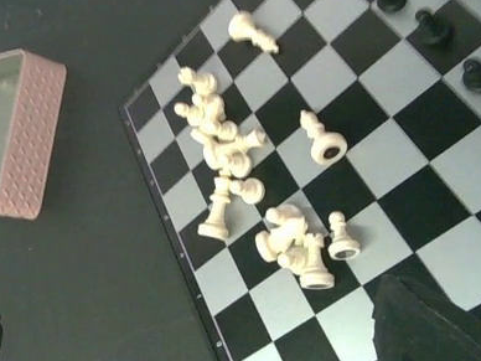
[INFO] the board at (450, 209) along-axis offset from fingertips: 12.2 cm
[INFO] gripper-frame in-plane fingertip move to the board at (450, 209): 12.8 cm right / 6.0 cm down
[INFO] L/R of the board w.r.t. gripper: right
